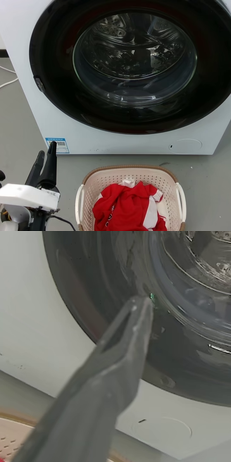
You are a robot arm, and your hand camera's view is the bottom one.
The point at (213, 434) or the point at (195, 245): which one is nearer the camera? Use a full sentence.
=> Of the point at (213, 434) and the point at (195, 245), nearest the camera position is the point at (195, 245).
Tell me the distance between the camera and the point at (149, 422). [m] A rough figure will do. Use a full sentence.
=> The photo places the point at (149, 422) at a depth of 0.69 m.
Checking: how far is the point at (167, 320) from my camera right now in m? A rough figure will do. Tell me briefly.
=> The point at (167, 320) sits 0.46 m from the camera.
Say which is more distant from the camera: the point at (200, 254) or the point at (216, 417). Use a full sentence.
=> Of the pair the point at (200, 254) and the point at (216, 417), the one farther out is the point at (216, 417).
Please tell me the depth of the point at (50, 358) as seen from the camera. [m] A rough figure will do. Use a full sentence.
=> Seen from the camera, the point at (50, 358) lies at a depth of 0.60 m.
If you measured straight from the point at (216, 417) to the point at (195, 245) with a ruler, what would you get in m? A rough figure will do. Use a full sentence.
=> Between the point at (216, 417) and the point at (195, 245), the distance is 0.35 m.
